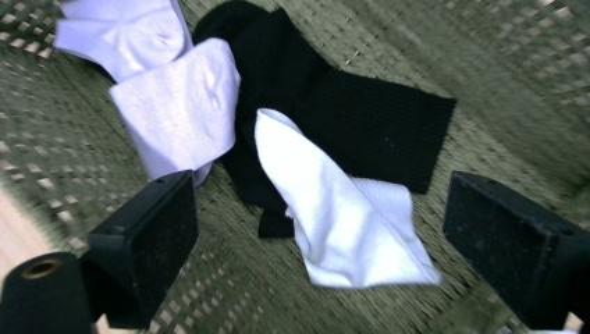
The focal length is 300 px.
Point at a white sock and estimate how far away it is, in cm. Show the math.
Pixel: (177, 100)
Edges: (135, 145), (237, 94)
Size in the image = √((237 − 135)² + (145 − 94)²) = 114 px
True size ≈ 8.2 cm
Distance from the camera = focal length × true size ÷ size in the image = 300 × 8.2 ÷ 114 = 21.6 cm
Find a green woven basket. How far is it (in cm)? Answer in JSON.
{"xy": [494, 53], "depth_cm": 22.2}
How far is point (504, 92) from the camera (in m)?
0.223
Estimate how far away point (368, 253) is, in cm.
20.6
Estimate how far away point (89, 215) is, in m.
0.155
